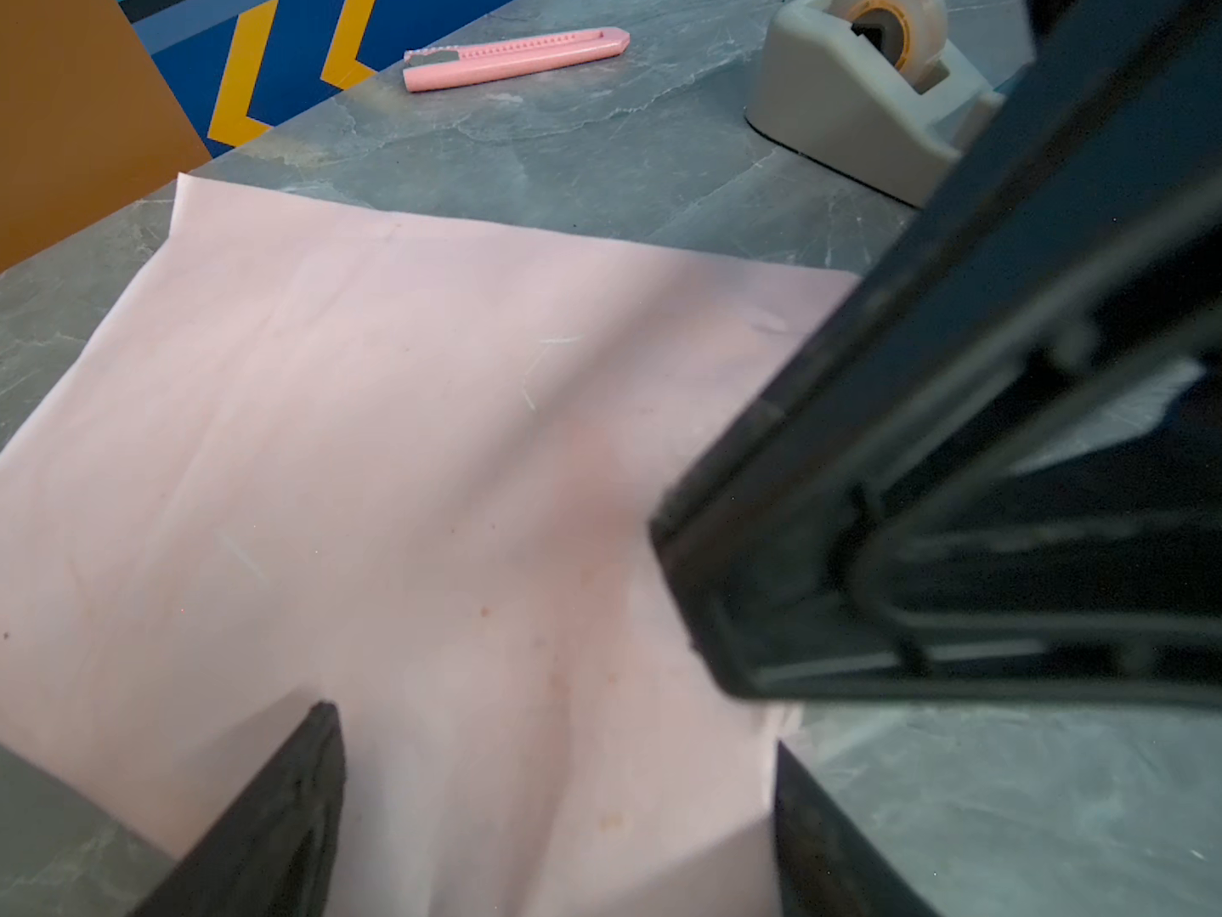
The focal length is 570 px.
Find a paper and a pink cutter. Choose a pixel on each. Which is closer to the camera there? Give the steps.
Paper: at (346, 461), depth ≈ 12.7 cm
Pink cutter: at (454, 65), depth ≈ 35.4 cm
Compare the depths: 12.7 < 35.4
Closer: paper
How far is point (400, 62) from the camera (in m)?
0.393
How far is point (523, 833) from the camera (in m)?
0.084
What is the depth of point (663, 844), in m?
0.077
